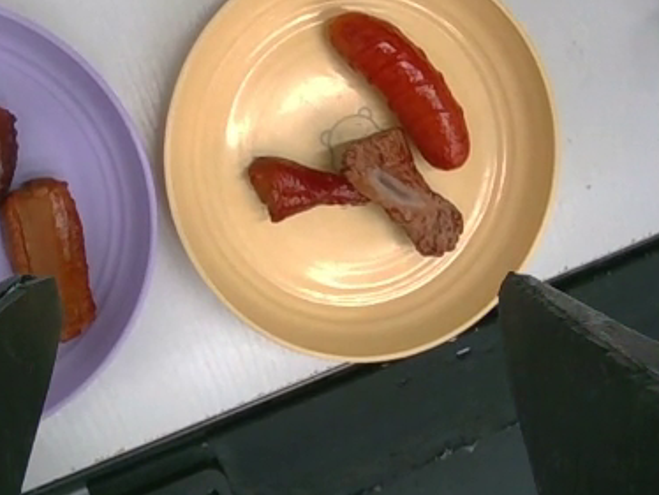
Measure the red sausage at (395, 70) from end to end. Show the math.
Real span ≈ 9.1 cm
Opposite edges: (348, 13), (467, 157)
Span in pixels = √((467 − 348)² + (157 − 13)²) = 187 px
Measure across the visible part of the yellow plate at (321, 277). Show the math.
Real span ≈ 19.8 cm
Opposite edges: (169, 114), (552, 190)
Span in pixels = √((552 − 169)² + (190 − 114)²) = 390 px
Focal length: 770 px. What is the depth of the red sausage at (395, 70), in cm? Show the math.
Depth = focal length × real span ÷ span in pixels = 770 × 9.1 ÷ 187 = 37.5 cm
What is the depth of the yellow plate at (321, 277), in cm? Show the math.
Depth = focal length × real span ÷ span in pixels = 770 × 19.8 ÷ 390 = 39.1 cm
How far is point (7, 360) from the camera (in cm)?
12.3
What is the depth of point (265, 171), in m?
0.361
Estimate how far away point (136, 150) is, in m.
0.345
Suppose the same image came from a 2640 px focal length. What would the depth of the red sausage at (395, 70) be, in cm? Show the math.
Depth = focal length × real span ÷ span in pixels = 2640 × 9.1 ÷ 187 = 128.5 cm
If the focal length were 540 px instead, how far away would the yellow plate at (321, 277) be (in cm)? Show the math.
Depth = focal length × real span ÷ span in pixels = 540 × 19.8 ÷ 390 = 27.4 cm
